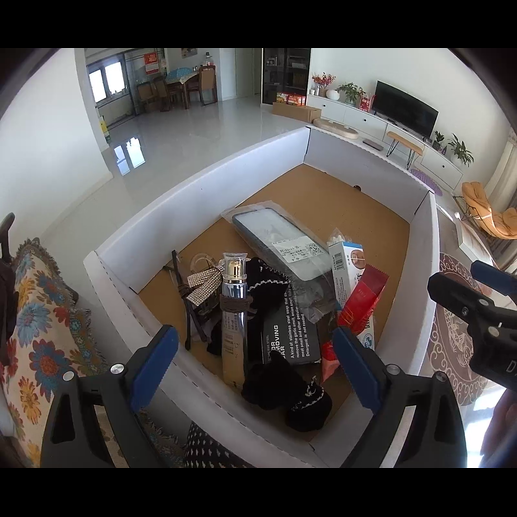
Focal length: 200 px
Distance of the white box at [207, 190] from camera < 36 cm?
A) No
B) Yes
B) Yes
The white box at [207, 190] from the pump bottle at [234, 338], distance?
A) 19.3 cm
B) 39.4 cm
A) 19.3 cm
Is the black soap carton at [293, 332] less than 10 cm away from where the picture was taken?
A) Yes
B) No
B) No
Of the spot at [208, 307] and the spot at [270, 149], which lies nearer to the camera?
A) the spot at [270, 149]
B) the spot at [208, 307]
B) the spot at [208, 307]
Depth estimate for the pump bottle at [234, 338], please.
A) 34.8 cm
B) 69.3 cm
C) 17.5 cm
C) 17.5 cm
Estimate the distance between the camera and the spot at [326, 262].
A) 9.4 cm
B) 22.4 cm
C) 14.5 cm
B) 22.4 cm
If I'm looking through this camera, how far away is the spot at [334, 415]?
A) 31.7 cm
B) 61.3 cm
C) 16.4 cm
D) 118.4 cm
C) 16.4 cm
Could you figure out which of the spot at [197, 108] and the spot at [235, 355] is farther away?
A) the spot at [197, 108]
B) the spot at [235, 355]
A) the spot at [197, 108]
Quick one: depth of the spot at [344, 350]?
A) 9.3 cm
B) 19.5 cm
A) 9.3 cm
